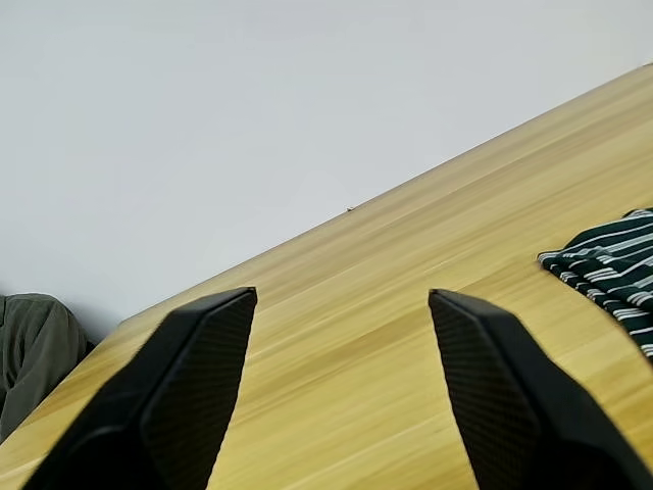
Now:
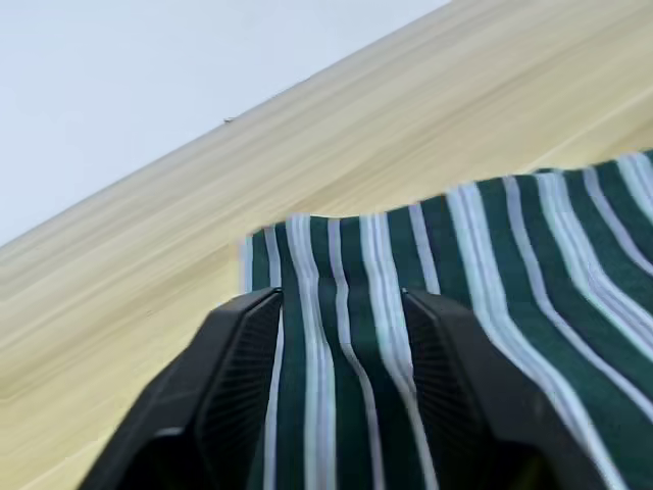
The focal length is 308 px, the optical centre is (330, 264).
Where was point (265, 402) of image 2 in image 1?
on the gripper
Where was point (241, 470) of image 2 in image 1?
on the gripper
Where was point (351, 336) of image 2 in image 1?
hidden
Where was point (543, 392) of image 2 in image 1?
on the gripper
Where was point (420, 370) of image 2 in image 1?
on the gripper
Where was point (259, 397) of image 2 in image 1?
on the gripper
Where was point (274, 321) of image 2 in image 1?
on the gripper
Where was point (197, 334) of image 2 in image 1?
on the gripper
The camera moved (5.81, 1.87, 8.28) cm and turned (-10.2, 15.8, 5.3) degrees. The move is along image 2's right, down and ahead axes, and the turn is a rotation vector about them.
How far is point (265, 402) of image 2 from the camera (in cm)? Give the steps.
Same point in image 1: it moves with the camera, so can't triangulate
Depth ≈ 8.0 cm
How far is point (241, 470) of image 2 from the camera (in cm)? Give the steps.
Same point in image 1: it moves with the camera, so can't triangulate
Depth ≈ 6.5 cm
